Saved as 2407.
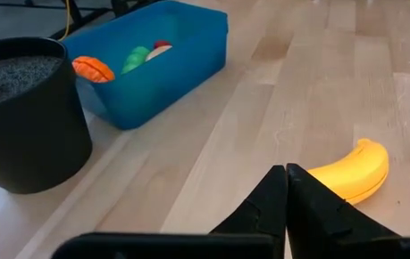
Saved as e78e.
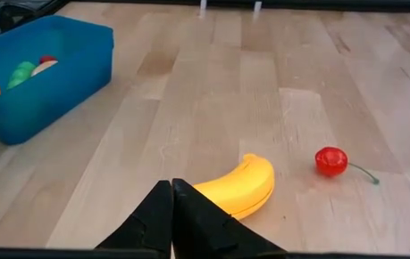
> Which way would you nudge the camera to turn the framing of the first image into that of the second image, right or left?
right
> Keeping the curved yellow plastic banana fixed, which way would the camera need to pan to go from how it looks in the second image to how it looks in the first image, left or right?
left
